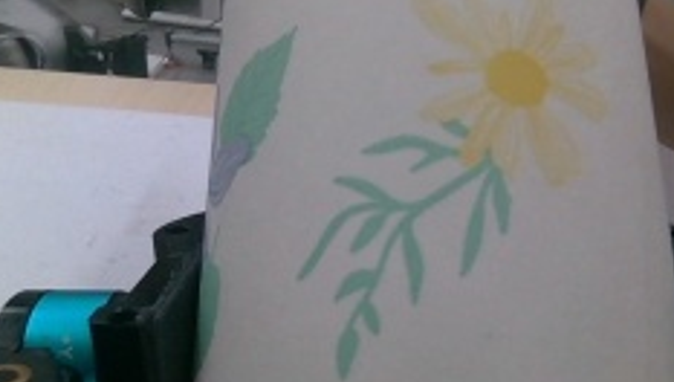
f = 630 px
Question: What depth does the camera see pixel (247, 374) at?
Answer: Pixel (247, 374) sits about 7.1 cm away.

Question: What is the direct line distance between pixel (256, 163) and pixel (354, 371)?
Answer: 2.8 cm or so.

Question: Pixel (455, 73) and pixel (606, 221): distance?
Answer: Close to 2.4 cm.

